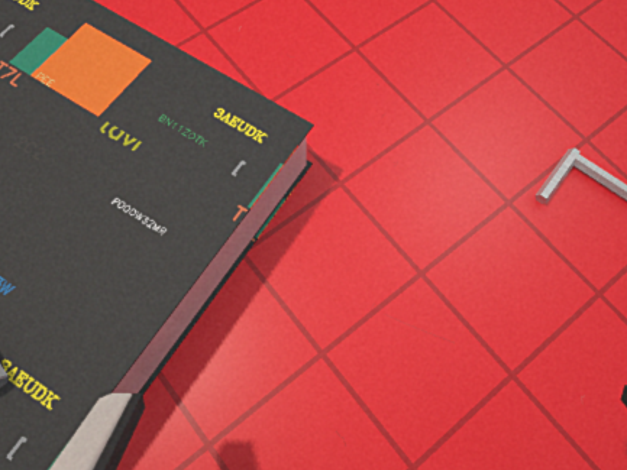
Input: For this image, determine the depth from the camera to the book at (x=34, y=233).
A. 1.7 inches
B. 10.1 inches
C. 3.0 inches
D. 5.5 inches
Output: D. 5.5 inches
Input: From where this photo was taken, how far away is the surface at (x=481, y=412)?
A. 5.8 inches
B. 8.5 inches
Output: A. 5.8 inches
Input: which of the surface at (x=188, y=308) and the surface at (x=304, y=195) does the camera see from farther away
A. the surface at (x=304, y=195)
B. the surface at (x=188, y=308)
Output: A. the surface at (x=304, y=195)
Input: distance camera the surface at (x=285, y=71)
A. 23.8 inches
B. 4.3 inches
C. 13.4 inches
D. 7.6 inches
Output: D. 7.6 inches
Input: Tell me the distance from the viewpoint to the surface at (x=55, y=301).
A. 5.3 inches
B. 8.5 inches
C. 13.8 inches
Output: A. 5.3 inches
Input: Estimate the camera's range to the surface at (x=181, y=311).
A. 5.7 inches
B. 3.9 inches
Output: A. 5.7 inches
